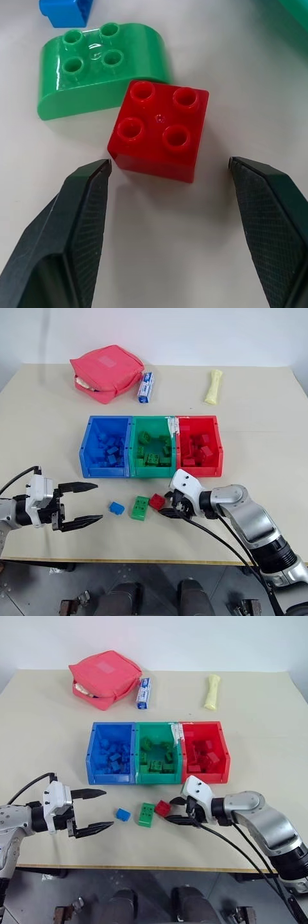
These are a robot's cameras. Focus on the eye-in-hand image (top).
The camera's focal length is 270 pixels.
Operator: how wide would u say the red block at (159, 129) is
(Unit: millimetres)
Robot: 30 millimetres
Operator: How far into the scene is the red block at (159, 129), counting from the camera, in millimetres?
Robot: 94 millimetres
